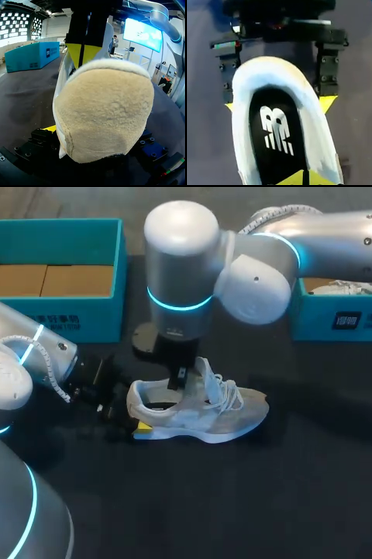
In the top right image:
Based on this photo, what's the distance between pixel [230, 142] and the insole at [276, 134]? Around 87 millimeters.
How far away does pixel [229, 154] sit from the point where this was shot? Around 193 millimeters.
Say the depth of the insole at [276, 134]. Around 154 millimeters.
